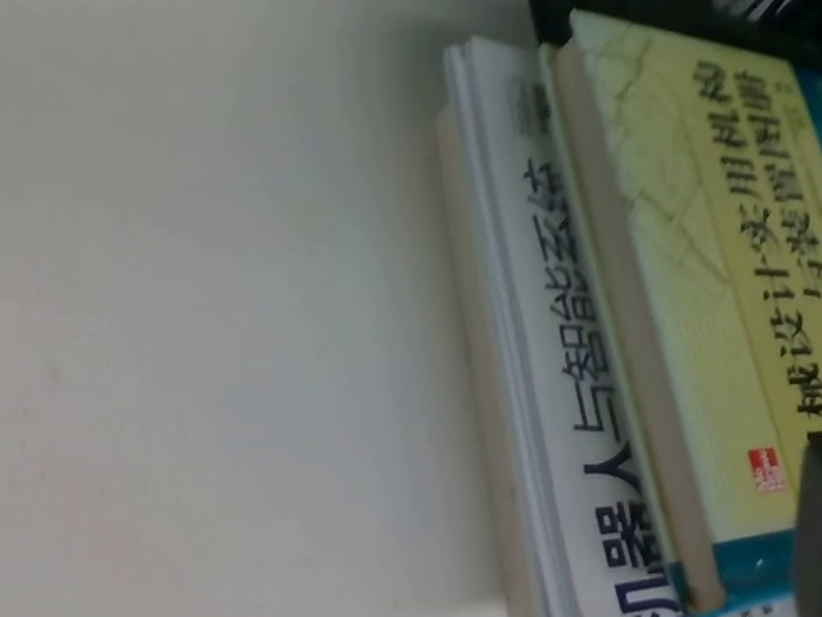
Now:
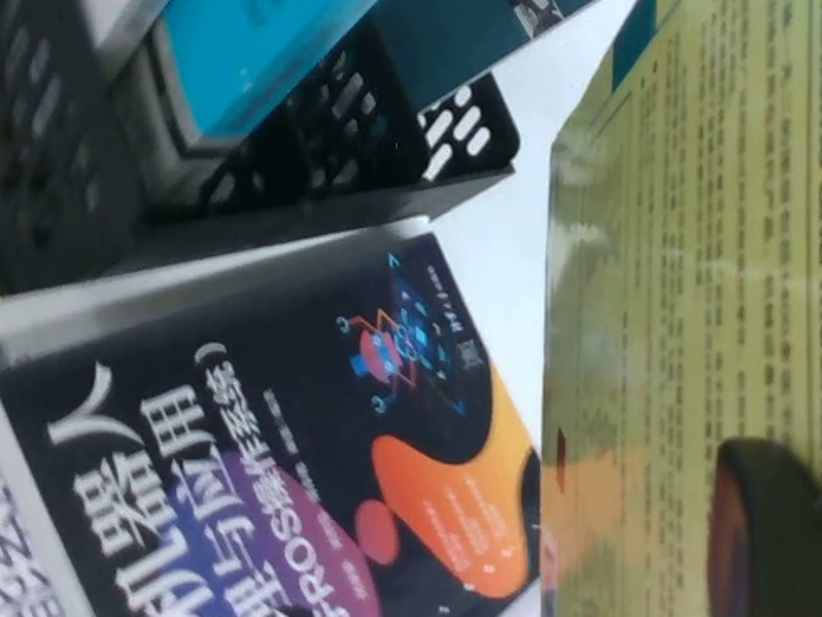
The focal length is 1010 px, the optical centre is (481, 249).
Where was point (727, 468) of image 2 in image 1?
on the gripper
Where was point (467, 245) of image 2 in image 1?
out of view
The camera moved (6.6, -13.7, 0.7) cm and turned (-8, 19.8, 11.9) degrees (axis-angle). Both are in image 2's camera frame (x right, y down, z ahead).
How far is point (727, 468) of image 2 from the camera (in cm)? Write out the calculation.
In image 1: it moves with the camera, so can't triangulate
Depth ≈ 10.5 cm
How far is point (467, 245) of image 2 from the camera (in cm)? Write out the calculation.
In image 1: out of view, so can't triangulate
Depth ≈ 66.2 cm
